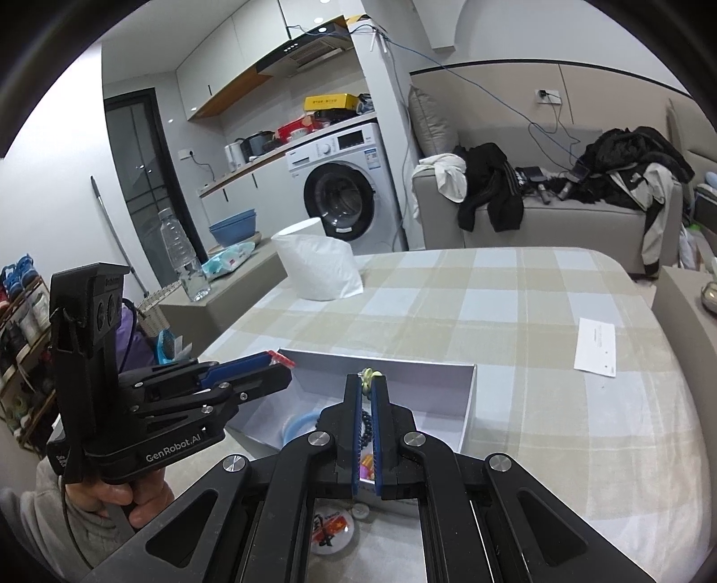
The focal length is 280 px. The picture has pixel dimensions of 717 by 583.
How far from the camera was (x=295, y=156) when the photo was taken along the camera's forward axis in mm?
1376

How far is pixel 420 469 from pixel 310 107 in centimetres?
177.1

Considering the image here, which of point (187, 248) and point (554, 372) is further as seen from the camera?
point (187, 248)

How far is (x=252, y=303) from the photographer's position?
0.575 metres

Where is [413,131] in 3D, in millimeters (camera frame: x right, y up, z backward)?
(245, 944, -1207)

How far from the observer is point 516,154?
3.921ft

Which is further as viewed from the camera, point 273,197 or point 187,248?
point 273,197

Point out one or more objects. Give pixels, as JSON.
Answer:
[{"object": "box", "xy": [466, 404]}, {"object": "small yellow-green trinket", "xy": [369, 376]}]

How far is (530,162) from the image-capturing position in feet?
3.831

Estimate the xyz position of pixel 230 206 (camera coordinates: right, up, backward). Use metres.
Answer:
(-1.084, 0.840, -1.890)

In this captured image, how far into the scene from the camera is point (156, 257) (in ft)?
5.733

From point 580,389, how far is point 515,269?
0.243 m

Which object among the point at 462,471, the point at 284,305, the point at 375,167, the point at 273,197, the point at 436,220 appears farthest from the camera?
the point at 273,197

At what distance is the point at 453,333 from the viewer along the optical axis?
0.997 ft

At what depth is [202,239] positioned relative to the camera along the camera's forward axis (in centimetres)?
207.5

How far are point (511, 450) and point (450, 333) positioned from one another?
0.519 feet

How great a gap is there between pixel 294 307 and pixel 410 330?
0.729 ft

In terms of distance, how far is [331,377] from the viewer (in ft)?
0.809
